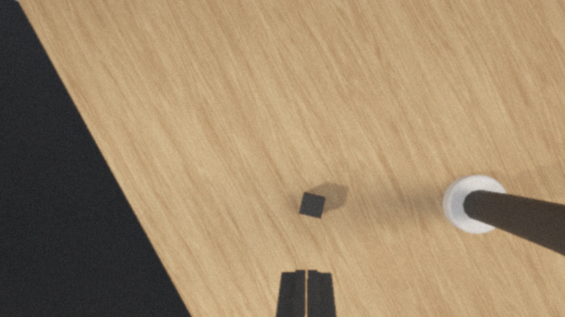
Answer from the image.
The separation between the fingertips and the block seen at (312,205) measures 28.2 centimetres.
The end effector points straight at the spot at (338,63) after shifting 4.8 centimetres to the right and 11.1 centimetres up.
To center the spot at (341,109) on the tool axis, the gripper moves 5.4 centimetres to the right and 4.2 centimetres up.
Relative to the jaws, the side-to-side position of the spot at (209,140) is 16.2 centimetres to the left.
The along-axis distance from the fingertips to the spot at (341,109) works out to 35.2 centimetres.
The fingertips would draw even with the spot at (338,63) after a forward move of 37.5 centimetres.
